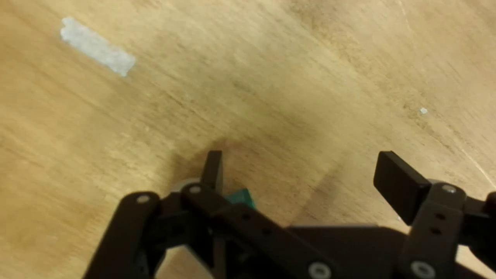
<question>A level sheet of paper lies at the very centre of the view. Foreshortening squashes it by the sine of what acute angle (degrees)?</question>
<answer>around 77°</answer>
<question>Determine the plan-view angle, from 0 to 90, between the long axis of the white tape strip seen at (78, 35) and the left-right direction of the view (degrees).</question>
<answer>around 33°</answer>
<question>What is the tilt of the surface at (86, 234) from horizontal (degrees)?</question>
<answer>around 0°</answer>
